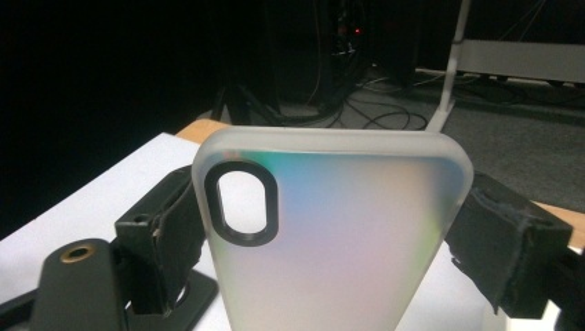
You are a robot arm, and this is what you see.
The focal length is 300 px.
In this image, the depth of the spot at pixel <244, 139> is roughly 6.6cm.
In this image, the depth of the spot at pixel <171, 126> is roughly 141.3cm.
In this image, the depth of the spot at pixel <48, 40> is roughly 89.9cm.
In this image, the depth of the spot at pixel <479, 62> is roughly 139.3cm.
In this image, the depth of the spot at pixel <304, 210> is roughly 7.3cm.
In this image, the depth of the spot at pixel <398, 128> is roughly 158.3cm.
